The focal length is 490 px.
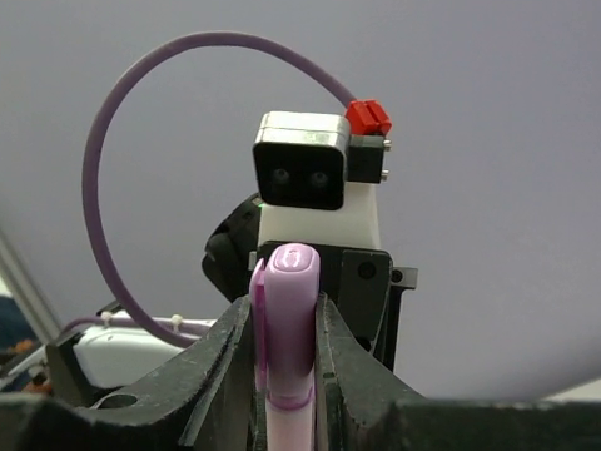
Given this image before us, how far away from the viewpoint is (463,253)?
2.428ft

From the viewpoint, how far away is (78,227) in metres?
0.712

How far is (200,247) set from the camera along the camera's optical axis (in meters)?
0.721

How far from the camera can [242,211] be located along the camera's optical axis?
314 millimetres

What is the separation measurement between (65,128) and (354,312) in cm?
61.2

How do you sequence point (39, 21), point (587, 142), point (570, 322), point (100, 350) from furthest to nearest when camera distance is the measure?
point (570, 322), point (587, 142), point (39, 21), point (100, 350)

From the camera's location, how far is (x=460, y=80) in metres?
0.681

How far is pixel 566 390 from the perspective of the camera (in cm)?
75.7

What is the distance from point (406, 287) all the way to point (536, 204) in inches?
22.85

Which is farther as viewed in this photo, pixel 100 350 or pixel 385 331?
pixel 100 350

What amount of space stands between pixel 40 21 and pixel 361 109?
0.597 m

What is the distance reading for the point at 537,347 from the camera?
0.774 meters

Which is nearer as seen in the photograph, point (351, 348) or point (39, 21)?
point (351, 348)

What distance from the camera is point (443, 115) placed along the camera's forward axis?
0.691m

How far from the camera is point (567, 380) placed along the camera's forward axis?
78.3cm

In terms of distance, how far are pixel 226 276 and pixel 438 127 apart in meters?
0.473

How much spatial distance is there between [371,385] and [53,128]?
712mm

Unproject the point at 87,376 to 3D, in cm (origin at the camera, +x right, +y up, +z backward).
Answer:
(-20.3, -14.3, -46.0)

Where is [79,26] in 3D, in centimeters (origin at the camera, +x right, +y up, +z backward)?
(-29.1, 26.1, -65.7)

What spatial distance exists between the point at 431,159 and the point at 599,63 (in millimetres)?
262

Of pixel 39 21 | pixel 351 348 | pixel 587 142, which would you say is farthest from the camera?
pixel 587 142

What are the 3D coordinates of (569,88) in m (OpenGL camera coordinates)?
(0.374, 0.191, -0.689)
